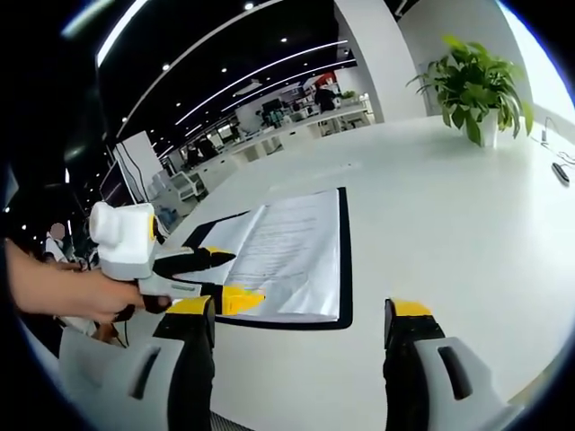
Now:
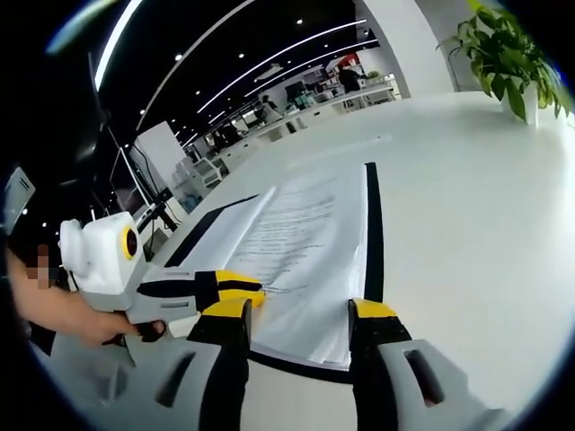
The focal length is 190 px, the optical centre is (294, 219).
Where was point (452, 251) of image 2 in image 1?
[398, 248]
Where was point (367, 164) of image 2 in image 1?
[339, 189]
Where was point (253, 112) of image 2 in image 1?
[229, 127]
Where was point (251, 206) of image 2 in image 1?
[245, 220]
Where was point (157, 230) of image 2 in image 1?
hidden
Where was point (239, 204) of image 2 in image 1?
[231, 218]
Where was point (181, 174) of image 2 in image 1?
[157, 186]
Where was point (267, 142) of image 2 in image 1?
[244, 160]
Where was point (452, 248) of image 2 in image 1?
[398, 245]
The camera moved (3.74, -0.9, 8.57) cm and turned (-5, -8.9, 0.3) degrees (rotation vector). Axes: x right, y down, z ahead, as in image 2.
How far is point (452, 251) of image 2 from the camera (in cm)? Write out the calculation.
Same point in image 1: (398, 248)
Lens distortion: too large to triangulate
Depth ~ 12.2 cm
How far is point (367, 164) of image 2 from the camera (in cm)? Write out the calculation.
Same point in image 1: (339, 189)
Lens distortion: too large to triangulate
Depth ~ 31.0 cm
